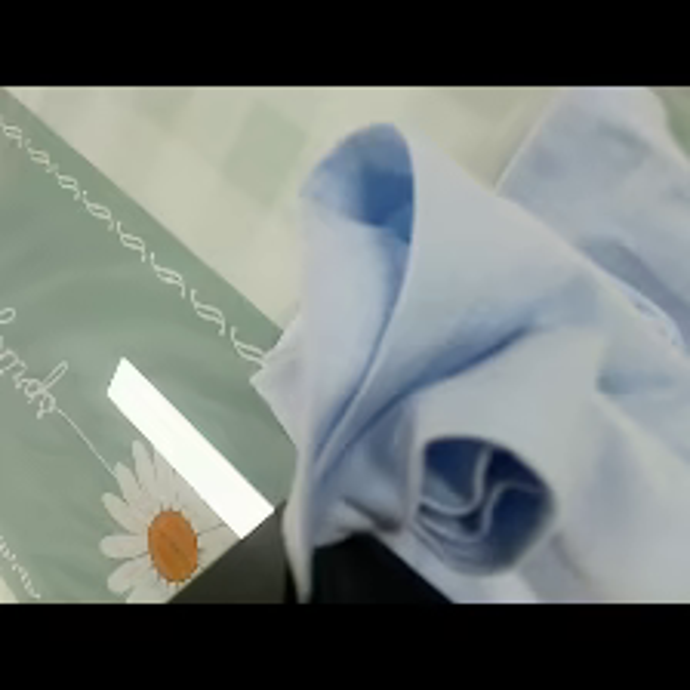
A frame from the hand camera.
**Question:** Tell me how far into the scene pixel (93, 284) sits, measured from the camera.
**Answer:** 0.421 m.

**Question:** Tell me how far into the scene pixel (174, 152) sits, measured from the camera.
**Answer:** 0.373 m.

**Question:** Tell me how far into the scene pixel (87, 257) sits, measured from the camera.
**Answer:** 0.424 m.

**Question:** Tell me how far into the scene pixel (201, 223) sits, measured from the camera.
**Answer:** 0.361 m.

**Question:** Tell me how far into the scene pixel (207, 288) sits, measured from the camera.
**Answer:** 0.362 m.

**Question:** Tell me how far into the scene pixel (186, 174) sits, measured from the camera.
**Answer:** 0.367 m.

